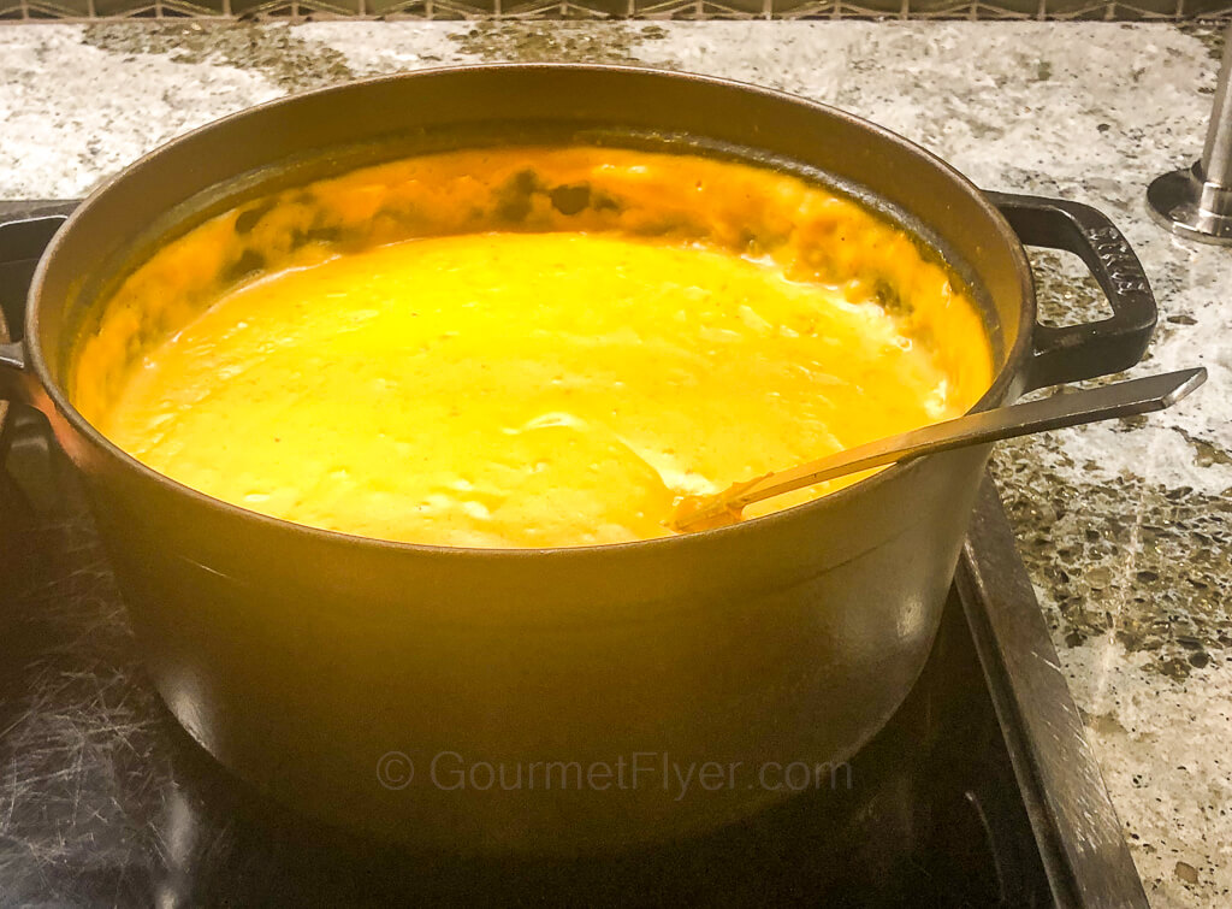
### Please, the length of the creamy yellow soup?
11.9 inches

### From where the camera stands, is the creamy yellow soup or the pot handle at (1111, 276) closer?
The pot handle

